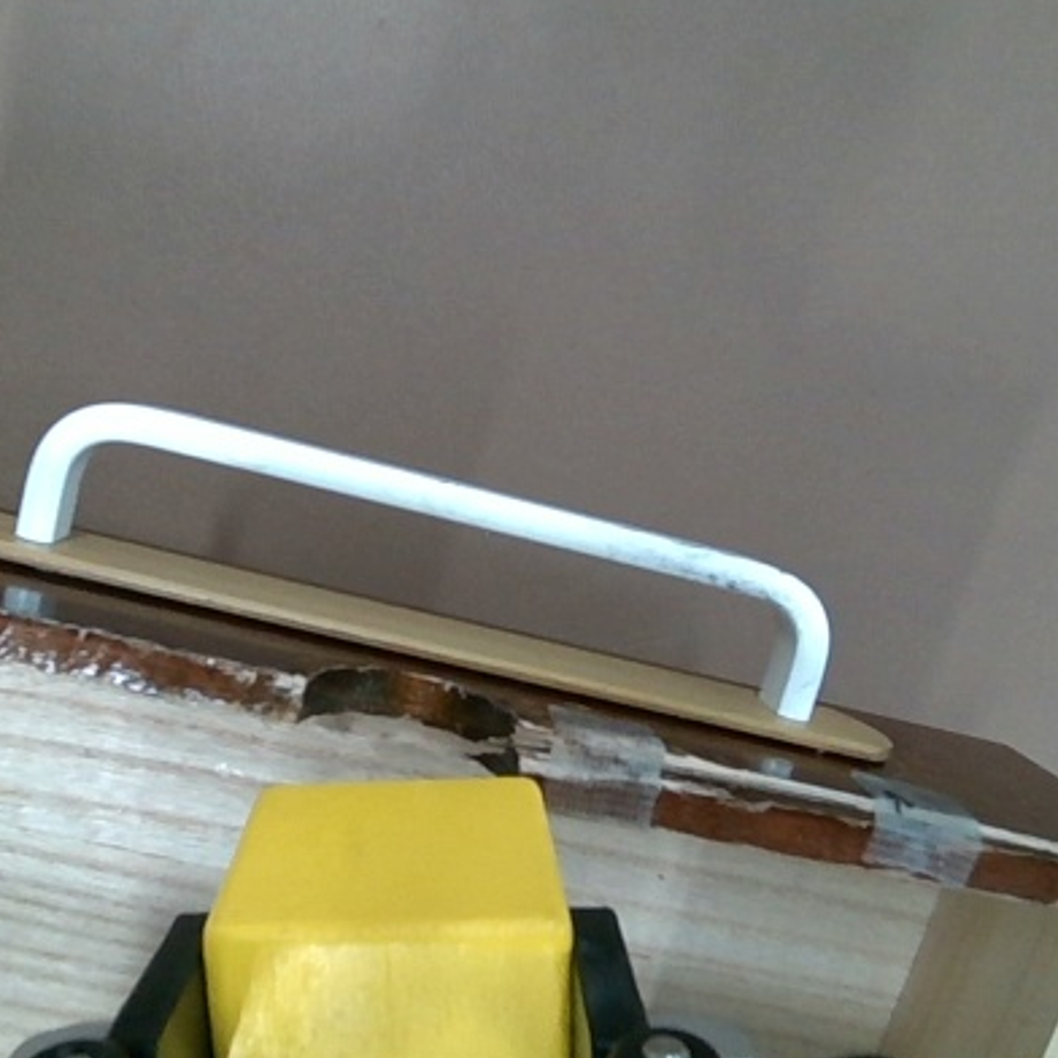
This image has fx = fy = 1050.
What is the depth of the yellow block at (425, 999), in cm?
13.7
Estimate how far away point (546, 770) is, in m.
0.177
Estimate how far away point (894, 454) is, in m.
0.358
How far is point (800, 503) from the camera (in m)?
0.360
